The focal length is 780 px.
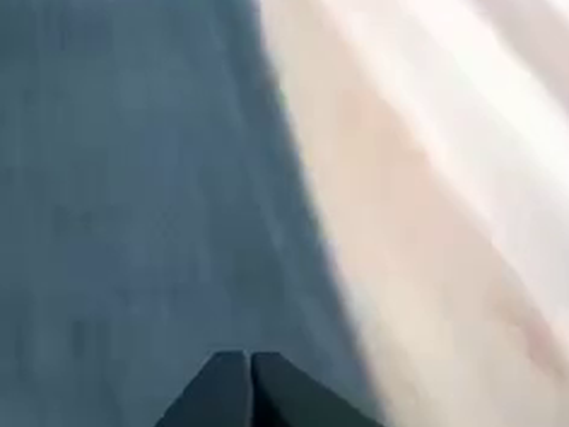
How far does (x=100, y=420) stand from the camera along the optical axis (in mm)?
159

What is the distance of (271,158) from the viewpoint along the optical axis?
0.716ft

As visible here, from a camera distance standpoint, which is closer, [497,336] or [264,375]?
[264,375]

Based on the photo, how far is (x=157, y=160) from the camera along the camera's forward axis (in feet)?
0.68

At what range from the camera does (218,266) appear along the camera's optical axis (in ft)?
0.63

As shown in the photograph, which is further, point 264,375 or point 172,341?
point 172,341

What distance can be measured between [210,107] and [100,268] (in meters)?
0.06

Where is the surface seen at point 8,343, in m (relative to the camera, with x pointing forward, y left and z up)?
(0.163, 0.060, -0.028)

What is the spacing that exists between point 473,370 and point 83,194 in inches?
4.17

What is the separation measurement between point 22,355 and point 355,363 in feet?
0.25

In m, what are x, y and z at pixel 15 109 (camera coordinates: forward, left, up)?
(0.202, 0.071, 0.028)

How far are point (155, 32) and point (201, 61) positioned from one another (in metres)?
0.02

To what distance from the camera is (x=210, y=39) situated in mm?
240

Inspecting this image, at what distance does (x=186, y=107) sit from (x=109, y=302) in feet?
0.22

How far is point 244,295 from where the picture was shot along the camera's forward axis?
0.621 feet

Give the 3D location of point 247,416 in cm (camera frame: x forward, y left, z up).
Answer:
(8.2, 0.4, -2.1)

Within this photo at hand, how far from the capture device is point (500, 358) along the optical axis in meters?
0.20

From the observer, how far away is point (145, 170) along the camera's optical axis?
0.20m

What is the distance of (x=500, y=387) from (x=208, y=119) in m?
0.10

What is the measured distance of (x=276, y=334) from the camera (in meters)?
0.18
